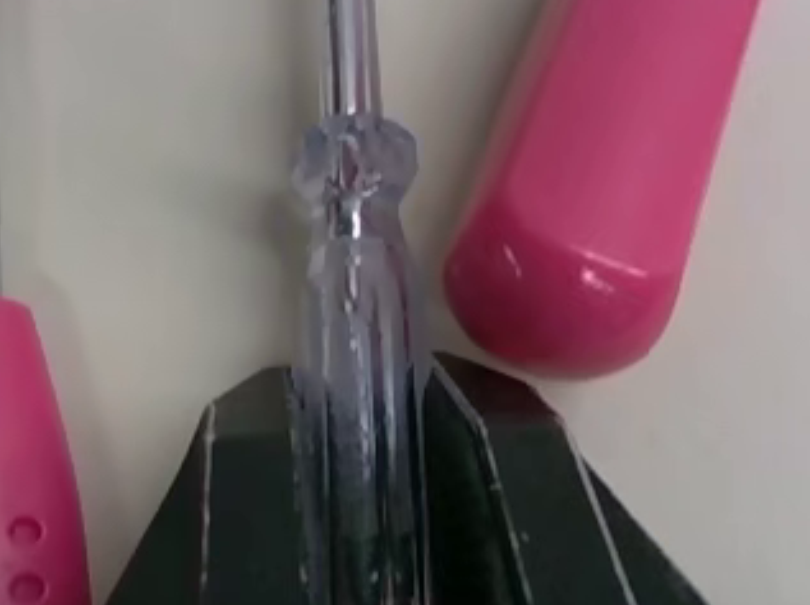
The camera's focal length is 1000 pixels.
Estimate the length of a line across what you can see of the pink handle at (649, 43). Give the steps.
Actual size ≈ 1.9 cm
Edges: (547, 14), (736, 68)
Apparent size = √((736 - 547)² + (68 - 14)²) = 197 px
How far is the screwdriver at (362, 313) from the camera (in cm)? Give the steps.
Actual size ≈ 1.1 cm
Edges: (304, 318), (419, 310)
Apparent size = √((419 - 304)² + (318 - 310)²) = 115 px
Depth = focal length × actual size / apparent size = 1000 × 1.1 / 115 = 9.6 cm
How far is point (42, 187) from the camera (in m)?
0.103
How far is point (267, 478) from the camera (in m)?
0.073
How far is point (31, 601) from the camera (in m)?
0.085
